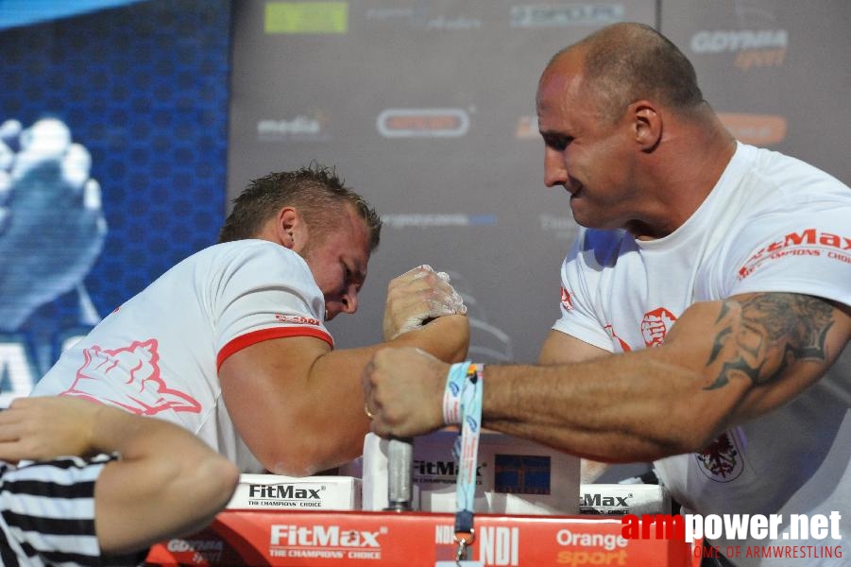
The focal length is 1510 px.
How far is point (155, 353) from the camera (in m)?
1.79
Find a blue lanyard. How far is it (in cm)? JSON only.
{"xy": [466, 443], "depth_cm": 142.8}
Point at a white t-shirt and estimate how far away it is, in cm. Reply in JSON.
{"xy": [193, 339], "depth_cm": 179.6}
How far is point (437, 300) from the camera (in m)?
1.90
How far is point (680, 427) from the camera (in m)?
1.47
